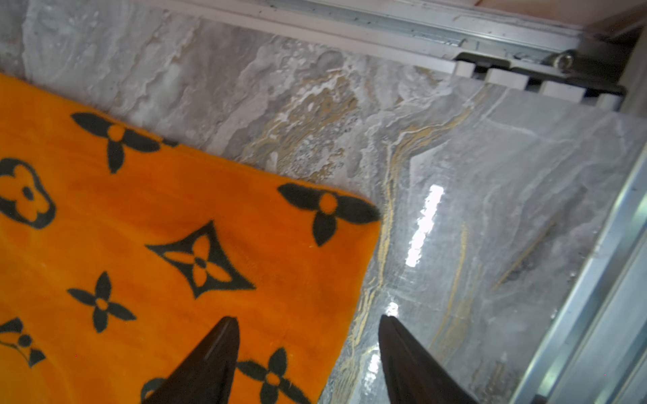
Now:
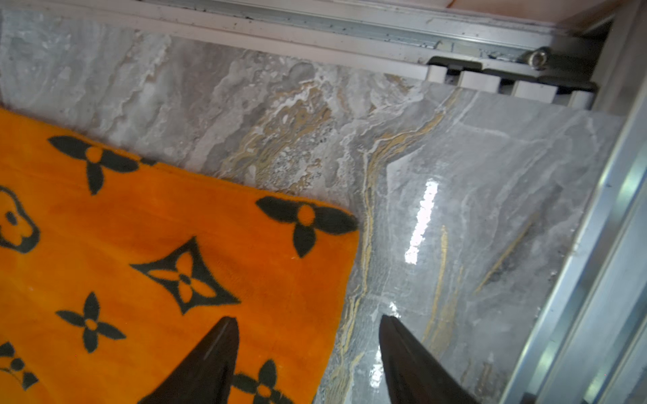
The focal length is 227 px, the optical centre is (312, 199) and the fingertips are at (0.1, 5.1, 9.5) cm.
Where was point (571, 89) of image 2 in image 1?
[599, 92]
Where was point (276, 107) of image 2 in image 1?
[301, 94]
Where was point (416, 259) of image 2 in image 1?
[434, 254]
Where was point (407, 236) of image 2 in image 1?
[427, 231]
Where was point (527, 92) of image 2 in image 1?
[555, 91]
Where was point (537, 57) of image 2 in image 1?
[563, 60]
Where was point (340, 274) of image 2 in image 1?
[358, 265]
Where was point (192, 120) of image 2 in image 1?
[216, 103]
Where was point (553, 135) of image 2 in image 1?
[581, 135]
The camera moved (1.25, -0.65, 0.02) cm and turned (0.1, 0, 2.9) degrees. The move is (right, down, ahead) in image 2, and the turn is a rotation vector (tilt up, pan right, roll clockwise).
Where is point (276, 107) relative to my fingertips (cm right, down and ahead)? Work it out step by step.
Same point in image 1: (301, 94)
Lens distortion: small
Without the rotation = (301, 94) rotated by (-0.1, 0, -2.9) degrees = (296, 95)
Parallax in x = 296 - 276 = 20 px
Pixels from centre = 296 - 312 = -16 px
Depth = (focal length · move right - pixels from centre · move ahead) / parallax = (227 · 1.25 - (-16) · 0.02) / 20 = (283.75 - (-0.32)) / 20 = 284.07 / 20 = 14.2 cm
Right of the camera ≈ -2.3 cm
Down from the camera ≈ -5.4 cm
From the fingertips = (right, down, depth) - fingertips = (-2.3, -5.4, 14.2) - (0.1, 5.1, 9.5) = (-2.4, -10.5, 4.7) cm
Between the fingers? no
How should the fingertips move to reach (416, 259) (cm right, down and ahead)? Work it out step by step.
Same point in image 1: (434, 254)
Lens distortion: small
Without the rotation = (434, 254) rotated by (-0.1, 0, -2.9) degrees = (437, 248)
Parallax in x = 437 - 416 = 21 px
Pixels from centre = 437 - 312 = 125 px
Depth = (focal length · move right - pixels from centre · move ahead) / parallax = (227 · 1.25 - 125 · 0.02) / 21 = (283.75 - 2.5) / 21 = 281.25 / 21 = 13.4 cm
Right of the camera ≈ 6.1 cm
Down from the camera ≈ 3.3 cm
From the fingertips = (right, down, depth) - fingertips = (6.1, 3.3, 13.4) - (0.1, 5.1, 9.5) = (6.0, -1.8, 3.9) cm
Between the fingers? no
